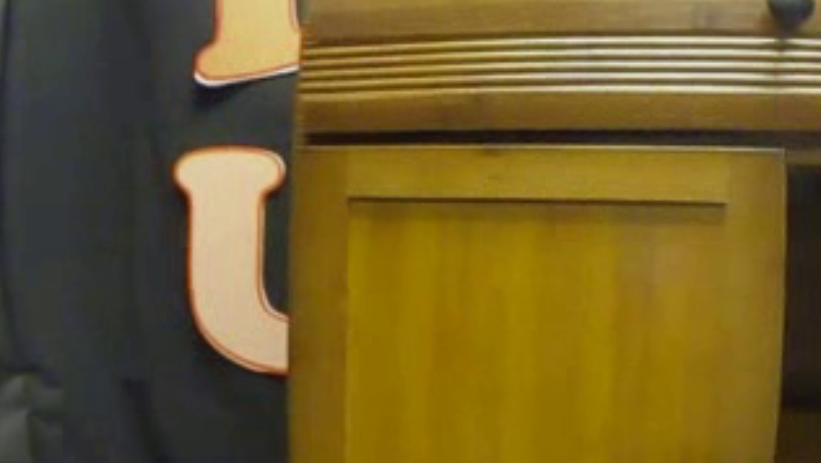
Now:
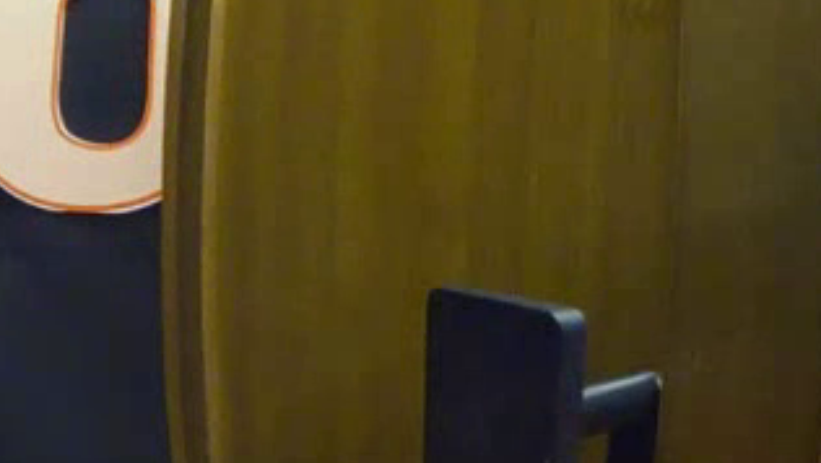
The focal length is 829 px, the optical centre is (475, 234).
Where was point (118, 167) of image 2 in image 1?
hidden
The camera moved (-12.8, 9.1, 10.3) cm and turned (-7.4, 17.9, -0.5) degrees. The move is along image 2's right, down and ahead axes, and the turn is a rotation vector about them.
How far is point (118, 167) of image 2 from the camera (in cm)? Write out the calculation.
Match in image 1: hidden, so can't triangulate
Depth by eye ≈ 80.6 cm
